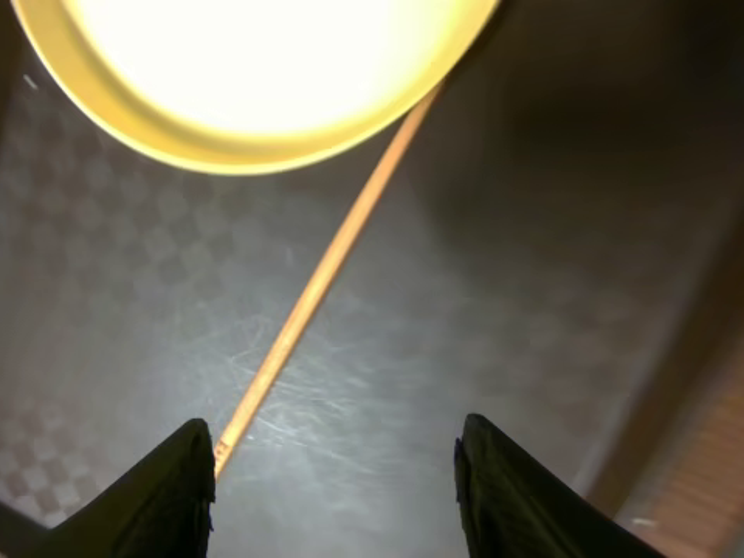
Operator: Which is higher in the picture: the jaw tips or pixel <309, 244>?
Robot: Pixel <309, 244>.
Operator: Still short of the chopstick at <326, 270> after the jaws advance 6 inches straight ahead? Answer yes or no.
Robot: No.
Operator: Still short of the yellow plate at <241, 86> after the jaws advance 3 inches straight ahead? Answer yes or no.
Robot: Yes.
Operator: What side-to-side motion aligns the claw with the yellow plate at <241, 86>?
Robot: Left: 0.034 metres.
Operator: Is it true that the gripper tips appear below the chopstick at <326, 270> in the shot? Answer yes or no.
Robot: Yes.
